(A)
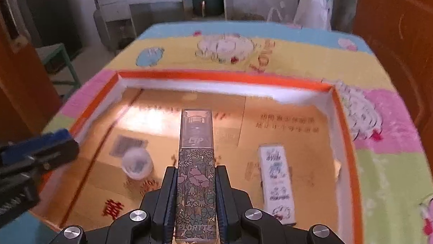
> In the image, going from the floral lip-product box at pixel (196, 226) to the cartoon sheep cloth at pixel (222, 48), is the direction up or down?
up
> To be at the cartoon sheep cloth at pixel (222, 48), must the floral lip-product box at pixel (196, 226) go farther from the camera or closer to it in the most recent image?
farther
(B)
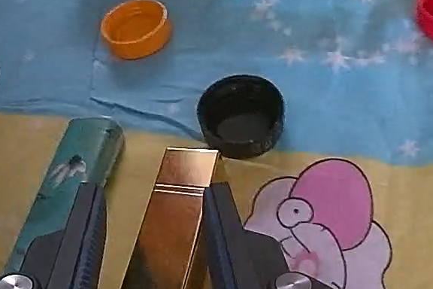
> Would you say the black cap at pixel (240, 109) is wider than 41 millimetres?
no
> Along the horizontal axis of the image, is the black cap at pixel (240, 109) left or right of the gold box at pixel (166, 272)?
right
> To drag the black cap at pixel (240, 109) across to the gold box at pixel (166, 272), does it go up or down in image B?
down
